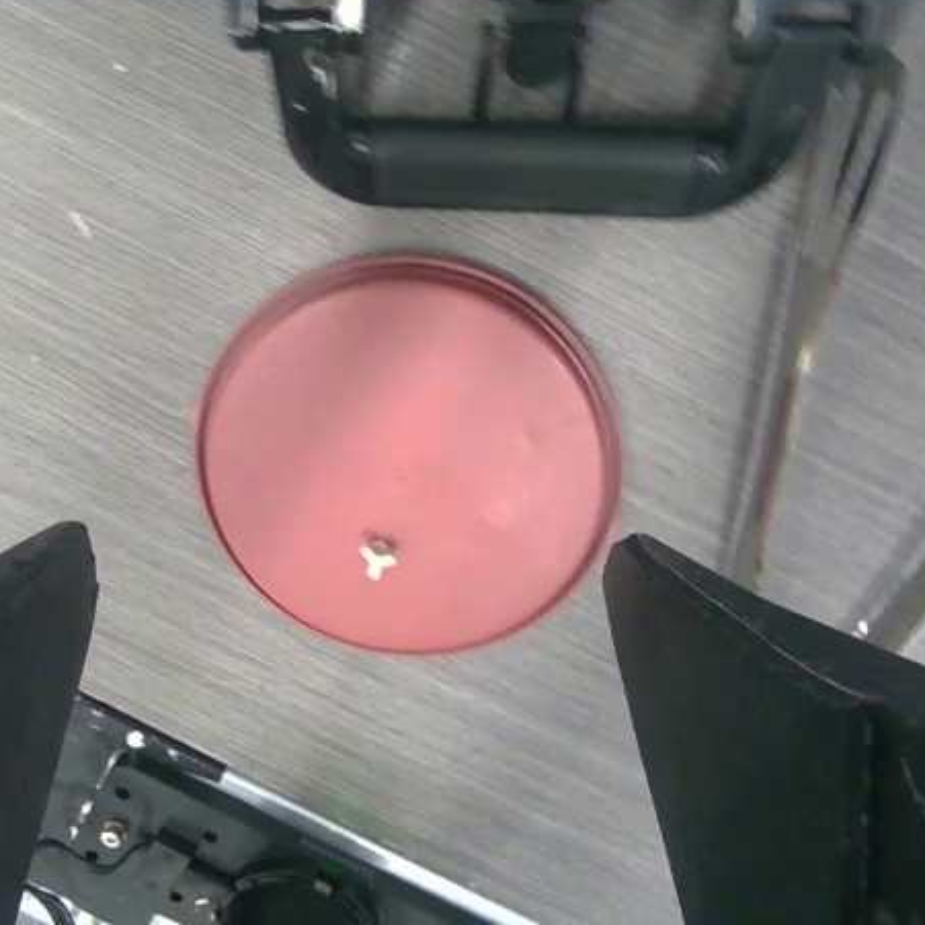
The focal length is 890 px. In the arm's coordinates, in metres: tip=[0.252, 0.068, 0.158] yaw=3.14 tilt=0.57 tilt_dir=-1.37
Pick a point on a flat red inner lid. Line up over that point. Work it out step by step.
Flat red inner lid: at (409, 454)
Going straight down, the gripper lands at: (410, 366)
Error right in the image ≈ 0.000 m
Error up in the image ≈ -0.030 m
Image right, in the arm's axes = (cos(yaw), sin(yaw)) = (cos(3.14), sin(3.14)) = (-1.000, 0.002)
Image up, in the arm's axes = (-sin(yaw), cos(yaw)) = (-0.002, -1.000)
Move = error right × image right + error up × image up = 0.000 × (-1.000, 0.002) + (-0.030) × (-0.002, -1.000) = (0.000, 0.030) m
Target = tip + move = (0.252, 0.068) + (0.000, 0.030) = (0.252, 0.098) m
Length of the move = √(0.000² + 0.030²) = 0.030 m
Lined up already (within 0.02 m)? 0.030 ≥ 0.02, so no
